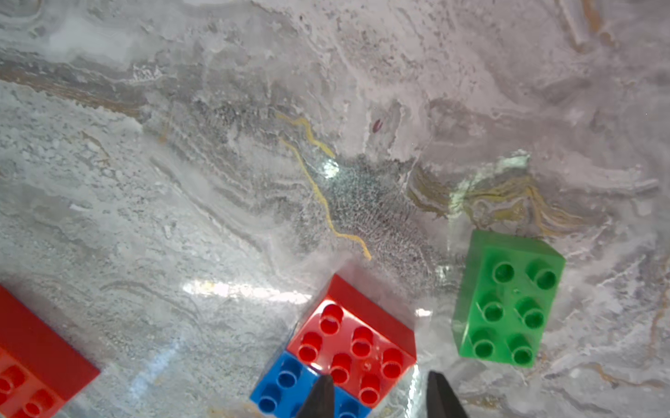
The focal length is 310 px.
<question>distance from camera to the blue brick located at column 279, row 387, in millimetres?</question>
<answer>approx. 143 millimetres</answer>
<question>Looking at this photo, what's the depth of the small green brick located at column 507, row 300, in millimetres?</question>
<answer>approx. 116 millimetres</answer>
<question>Of the two, the red brick located at column 355, row 336 and pixel column 8, row 242, which one is farther back?</question>
<answer>pixel column 8, row 242</answer>
<question>What's the depth of pixel column 13, row 275 in this frame, in millimetres?</question>
<answer>approx. 176 millimetres</answer>
<question>How far from the camera would you say pixel column 434, row 301 is, in millimetres?</question>
<answer>approx. 141 millimetres</answer>
<question>Could you work out the distance between the small green brick located at column 507, row 300 and the blue brick located at column 279, row 387, in millimetres?</question>
<answer>approx. 105 millimetres</answer>
<question>How far is the red brick located at column 355, row 336 located from pixel column 8, row 242, in millimetres?</question>
<answer>approx. 172 millimetres</answer>
<question>I want to know how far pixel column 222, row 66 is from the camera. (in millimetres)</question>
<answer>approx. 134 millimetres</answer>
